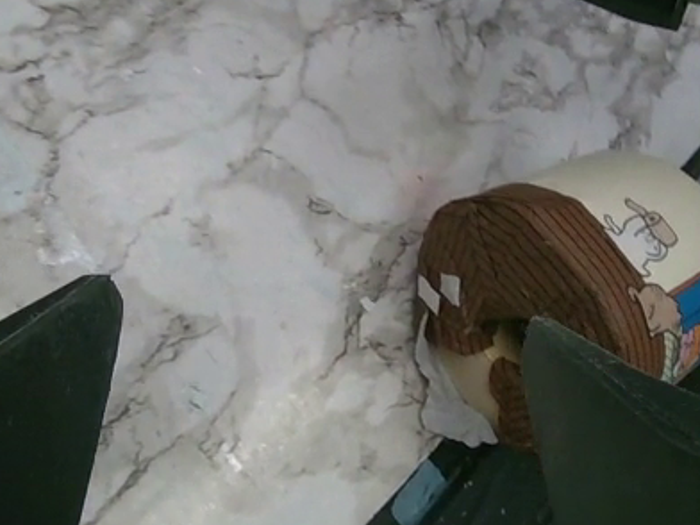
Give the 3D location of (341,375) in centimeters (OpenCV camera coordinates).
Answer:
(-0.4, 5.0, 31.1)

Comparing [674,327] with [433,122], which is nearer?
[674,327]

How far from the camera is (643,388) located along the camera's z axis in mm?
107

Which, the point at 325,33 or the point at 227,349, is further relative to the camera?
the point at 325,33

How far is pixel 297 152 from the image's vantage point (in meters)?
0.332

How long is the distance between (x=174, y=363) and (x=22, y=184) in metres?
0.089

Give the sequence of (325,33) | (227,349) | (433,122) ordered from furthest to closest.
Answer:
1. (433,122)
2. (325,33)
3. (227,349)

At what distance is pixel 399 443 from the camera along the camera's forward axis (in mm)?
318

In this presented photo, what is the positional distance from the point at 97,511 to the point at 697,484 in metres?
0.213

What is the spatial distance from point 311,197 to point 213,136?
0.053 m

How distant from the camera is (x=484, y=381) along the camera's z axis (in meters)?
0.320

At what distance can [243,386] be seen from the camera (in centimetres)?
28.5

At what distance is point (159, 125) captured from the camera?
0.297 metres

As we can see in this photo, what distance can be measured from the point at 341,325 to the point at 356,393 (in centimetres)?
3.1

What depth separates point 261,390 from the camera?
289 millimetres

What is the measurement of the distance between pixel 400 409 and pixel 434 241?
0.079 m

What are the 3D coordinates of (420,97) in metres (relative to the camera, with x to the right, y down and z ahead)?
(0.039, -0.092, 0.388)

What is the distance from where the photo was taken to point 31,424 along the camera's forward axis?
101 millimetres

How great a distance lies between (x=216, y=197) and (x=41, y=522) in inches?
8.16

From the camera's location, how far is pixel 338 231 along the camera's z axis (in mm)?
332

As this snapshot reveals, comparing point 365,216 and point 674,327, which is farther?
point 365,216

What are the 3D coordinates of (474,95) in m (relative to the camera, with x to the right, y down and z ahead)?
(0.073, -0.099, 0.413)

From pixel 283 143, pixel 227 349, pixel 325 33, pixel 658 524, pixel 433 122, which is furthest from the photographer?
pixel 433 122
